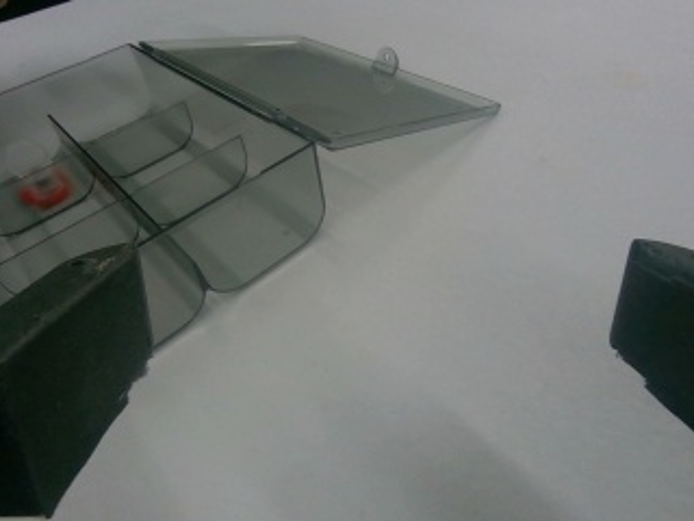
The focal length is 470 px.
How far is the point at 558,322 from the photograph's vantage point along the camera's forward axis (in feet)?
0.531

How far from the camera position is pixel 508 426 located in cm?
13.9

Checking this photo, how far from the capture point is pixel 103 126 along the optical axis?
11.25 inches

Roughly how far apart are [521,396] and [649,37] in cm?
28.0

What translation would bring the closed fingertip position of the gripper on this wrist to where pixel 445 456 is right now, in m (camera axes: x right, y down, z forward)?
(0.020, 0.050, 0.022)

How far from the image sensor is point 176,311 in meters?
0.173

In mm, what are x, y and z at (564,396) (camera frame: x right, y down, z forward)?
(66, 41, 143)

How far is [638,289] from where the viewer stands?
7.7cm

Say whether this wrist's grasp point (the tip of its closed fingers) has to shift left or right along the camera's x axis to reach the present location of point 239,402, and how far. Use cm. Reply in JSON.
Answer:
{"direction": "left", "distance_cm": 4.4}

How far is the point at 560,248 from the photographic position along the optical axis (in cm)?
18.5

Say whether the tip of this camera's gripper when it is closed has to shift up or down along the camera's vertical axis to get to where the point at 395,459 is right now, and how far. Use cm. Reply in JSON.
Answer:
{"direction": "down", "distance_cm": 5.1}

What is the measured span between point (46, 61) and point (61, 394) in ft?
1.465

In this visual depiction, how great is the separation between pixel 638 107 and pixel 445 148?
107 millimetres

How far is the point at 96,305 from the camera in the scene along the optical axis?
0.222ft

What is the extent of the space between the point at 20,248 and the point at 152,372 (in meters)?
0.110

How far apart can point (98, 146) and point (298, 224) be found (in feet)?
0.539

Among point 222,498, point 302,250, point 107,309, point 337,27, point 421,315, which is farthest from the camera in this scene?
point 337,27

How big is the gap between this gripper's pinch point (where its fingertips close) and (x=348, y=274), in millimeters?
76

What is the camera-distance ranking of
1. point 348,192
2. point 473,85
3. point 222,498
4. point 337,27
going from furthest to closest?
point 337,27 > point 473,85 > point 348,192 > point 222,498

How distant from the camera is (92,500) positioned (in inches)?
5.42

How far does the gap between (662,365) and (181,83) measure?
0.244m

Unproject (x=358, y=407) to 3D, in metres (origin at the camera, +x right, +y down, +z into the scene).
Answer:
(0.004, 0.046, 0.149)

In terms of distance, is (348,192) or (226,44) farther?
(226,44)

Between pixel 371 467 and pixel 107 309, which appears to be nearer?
pixel 107 309

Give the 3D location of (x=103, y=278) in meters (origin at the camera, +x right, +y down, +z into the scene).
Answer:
(-0.036, 0.003, 0.069)

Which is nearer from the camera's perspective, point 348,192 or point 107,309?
point 107,309

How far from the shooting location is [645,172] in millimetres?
211
